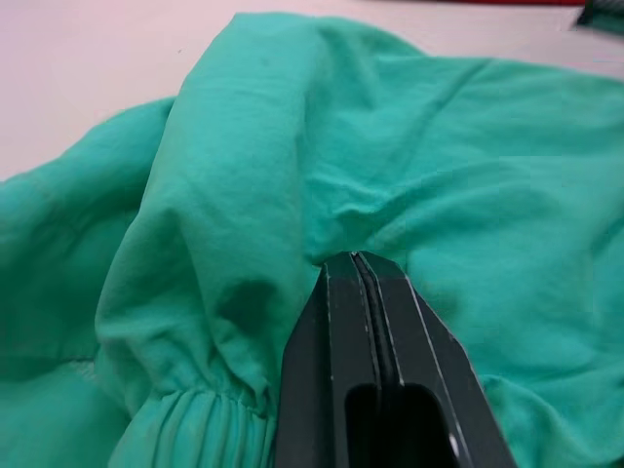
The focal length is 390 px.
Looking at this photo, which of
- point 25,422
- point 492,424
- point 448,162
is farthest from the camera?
point 448,162

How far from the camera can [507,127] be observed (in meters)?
0.137

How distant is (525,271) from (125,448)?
0.304 feet

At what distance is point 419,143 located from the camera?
0.423ft

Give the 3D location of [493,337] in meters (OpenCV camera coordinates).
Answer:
(0.040, 0.023, 0.084)

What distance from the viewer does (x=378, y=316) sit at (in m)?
0.067

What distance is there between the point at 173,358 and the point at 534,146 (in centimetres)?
13.0

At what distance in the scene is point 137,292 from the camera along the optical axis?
7.9 cm

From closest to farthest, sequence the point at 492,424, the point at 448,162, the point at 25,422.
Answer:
the point at 492,424 < the point at 25,422 < the point at 448,162

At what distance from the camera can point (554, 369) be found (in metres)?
0.084

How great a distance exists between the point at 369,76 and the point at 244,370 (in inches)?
4.71

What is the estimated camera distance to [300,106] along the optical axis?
0.111m

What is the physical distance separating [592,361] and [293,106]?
0.097m

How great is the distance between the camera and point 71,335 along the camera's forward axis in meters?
0.095

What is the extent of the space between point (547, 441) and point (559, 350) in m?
0.021

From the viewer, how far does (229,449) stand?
0.216 feet

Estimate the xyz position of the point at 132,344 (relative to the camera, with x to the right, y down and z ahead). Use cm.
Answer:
(-3.6, 2.2, 7.6)

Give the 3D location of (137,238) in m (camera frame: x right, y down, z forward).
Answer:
(-0.036, 0.001, 0.079)

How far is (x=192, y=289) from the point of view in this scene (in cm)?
8.0

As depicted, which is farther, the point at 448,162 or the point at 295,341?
the point at 448,162

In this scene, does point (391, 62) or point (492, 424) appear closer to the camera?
point (492, 424)

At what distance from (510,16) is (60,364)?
0.990 ft
